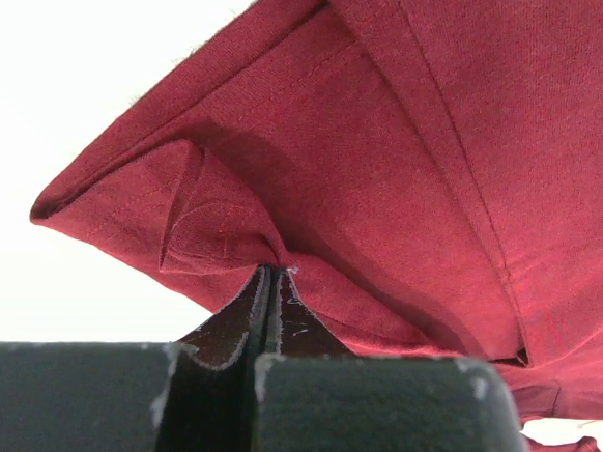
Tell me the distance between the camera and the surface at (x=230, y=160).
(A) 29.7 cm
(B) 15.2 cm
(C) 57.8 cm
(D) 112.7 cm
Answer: (B)
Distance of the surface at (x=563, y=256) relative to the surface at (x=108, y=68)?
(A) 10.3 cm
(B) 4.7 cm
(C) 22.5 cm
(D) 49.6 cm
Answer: (C)
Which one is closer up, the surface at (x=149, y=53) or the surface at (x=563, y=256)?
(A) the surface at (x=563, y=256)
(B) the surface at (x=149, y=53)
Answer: (B)
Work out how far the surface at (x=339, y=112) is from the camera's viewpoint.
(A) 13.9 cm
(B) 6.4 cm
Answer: (A)
